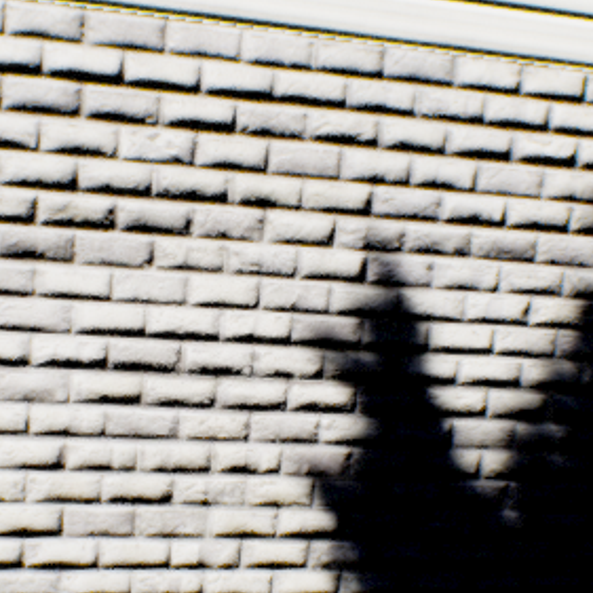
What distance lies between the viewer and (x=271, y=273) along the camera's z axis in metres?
2.38

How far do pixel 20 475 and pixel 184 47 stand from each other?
1.53 m

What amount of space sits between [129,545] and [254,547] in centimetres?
45

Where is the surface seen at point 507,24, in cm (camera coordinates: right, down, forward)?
(72, -94, 261)

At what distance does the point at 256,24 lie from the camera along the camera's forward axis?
7.71ft

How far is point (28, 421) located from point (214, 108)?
1220mm

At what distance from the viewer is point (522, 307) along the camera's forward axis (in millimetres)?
2655

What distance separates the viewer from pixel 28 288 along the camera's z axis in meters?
2.14

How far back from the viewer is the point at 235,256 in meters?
2.34

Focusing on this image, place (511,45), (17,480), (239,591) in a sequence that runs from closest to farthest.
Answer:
(17,480) < (239,591) < (511,45)

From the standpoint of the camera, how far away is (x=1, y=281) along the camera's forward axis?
6.94 ft

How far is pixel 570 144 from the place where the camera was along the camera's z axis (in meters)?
2.69

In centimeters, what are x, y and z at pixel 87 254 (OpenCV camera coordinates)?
(-70, -14, 220)

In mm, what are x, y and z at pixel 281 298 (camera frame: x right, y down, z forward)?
(-63, 15, 2388)

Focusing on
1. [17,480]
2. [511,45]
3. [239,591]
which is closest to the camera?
[17,480]

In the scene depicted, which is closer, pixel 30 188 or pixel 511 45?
pixel 30 188

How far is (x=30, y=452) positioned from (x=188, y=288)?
775mm

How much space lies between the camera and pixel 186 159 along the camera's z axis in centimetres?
229

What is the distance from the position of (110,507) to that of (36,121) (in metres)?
1.31

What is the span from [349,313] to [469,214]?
0.57 meters

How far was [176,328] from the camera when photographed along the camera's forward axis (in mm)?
2284

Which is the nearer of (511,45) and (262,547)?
(262,547)

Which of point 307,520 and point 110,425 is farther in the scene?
point 307,520
